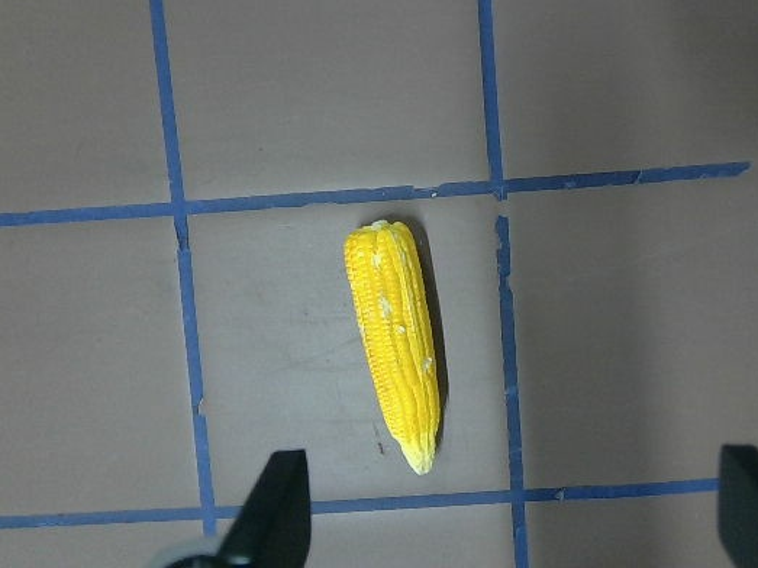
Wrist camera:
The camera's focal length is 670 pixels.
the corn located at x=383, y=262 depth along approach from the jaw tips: 0.300 m
